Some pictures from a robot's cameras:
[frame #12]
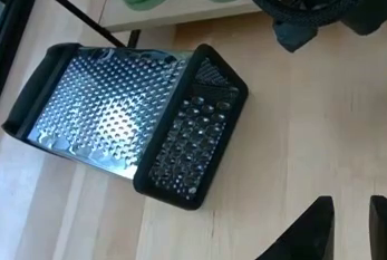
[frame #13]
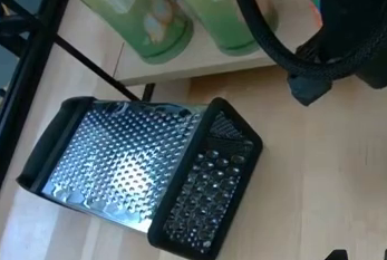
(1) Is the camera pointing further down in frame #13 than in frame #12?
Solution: no
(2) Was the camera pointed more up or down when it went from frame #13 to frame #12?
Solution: down
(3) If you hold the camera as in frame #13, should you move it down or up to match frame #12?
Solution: down
